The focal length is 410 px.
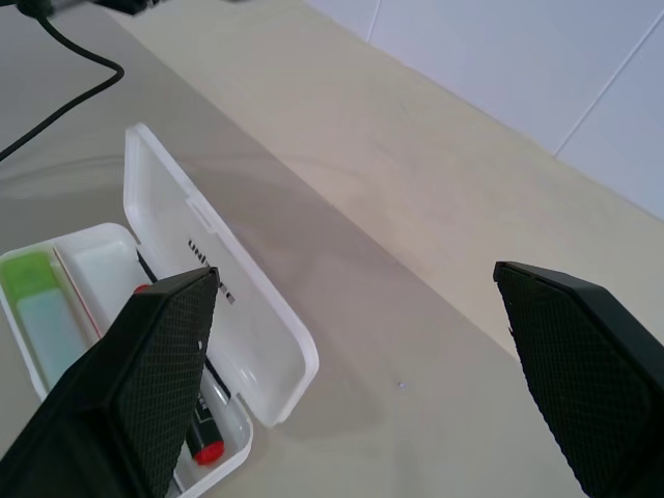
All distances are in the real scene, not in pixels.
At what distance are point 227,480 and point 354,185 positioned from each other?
0.961ft

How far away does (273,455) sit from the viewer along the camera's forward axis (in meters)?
0.234

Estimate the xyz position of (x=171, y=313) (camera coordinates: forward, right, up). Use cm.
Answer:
(7.3, -2.8, -1.2)

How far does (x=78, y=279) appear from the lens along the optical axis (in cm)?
27.4

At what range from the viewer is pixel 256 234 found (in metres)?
0.346

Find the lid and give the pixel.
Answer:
[248, 324]

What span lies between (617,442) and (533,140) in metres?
0.615

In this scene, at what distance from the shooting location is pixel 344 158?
1.484ft

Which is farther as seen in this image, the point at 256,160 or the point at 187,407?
the point at 256,160

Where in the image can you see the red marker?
[202, 442]

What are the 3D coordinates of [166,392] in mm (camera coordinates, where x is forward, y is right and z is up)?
(69, -27, -24)

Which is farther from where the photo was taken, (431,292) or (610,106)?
(610,106)

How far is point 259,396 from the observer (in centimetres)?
23.1

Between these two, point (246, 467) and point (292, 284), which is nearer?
point (246, 467)

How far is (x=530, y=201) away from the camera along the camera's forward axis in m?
0.483

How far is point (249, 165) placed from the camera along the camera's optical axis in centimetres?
40.5

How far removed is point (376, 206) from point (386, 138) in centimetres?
12.9

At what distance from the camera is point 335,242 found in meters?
0.364

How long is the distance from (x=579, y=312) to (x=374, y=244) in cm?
30.6
